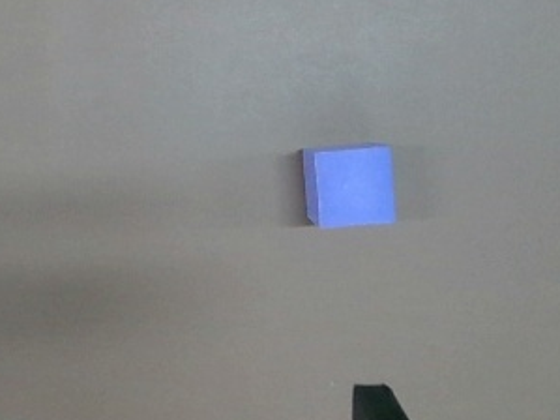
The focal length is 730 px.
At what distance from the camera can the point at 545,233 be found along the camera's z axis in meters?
0.66

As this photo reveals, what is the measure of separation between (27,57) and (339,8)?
268 millimetres

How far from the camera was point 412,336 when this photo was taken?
66.2cm

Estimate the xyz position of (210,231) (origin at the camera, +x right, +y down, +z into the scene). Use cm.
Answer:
(-6.0, 1.8, 62.5)

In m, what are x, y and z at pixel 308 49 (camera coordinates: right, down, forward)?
(0.023, -0.136, 0.614)

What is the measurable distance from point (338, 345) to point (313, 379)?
3.6 cm

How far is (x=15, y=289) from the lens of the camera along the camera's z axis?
0.61 metres

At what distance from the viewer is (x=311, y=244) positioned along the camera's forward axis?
0.64 metres

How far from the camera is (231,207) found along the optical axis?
2.047ft

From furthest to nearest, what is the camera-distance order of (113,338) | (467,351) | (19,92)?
(467,351) > (113,338) > (19,92)

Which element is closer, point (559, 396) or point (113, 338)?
point (113, 338)

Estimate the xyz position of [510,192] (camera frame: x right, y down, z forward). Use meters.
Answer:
(0.196, -0.017, 0.654)

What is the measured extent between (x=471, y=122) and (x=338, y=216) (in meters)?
0.16

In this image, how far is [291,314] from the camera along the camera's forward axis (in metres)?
0.65

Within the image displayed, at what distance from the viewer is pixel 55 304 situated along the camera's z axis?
2.018 feet

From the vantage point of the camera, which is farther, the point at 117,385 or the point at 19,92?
the point at 117,385

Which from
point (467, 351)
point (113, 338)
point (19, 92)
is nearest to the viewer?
point (19, 92)

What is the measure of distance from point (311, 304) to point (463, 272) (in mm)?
134

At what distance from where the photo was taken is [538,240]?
664mm

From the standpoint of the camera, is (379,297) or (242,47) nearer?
(242,47)

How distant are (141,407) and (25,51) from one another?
32.3 cm

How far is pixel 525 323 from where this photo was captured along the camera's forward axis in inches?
26.50

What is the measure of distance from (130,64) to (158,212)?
128 mm
